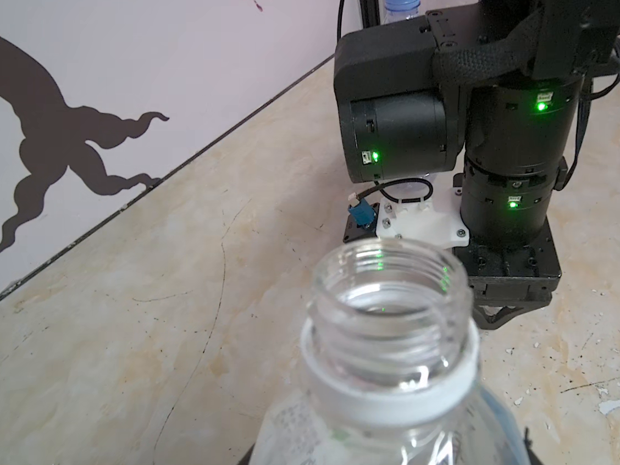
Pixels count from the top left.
[INFO] point column 154, row 414 depth: 32.9cm
[INFO] point column 439, row 84 depth: 16.7cm
[INFO] point column 376, row 74 depth: 17.3cm
[INFO] point column 236, row 401 depth: 31.6cm
[INFO] point column 200, row 428 depth: 30.9cm
[INFO] point column 398, row 134 depth: 18.1cm
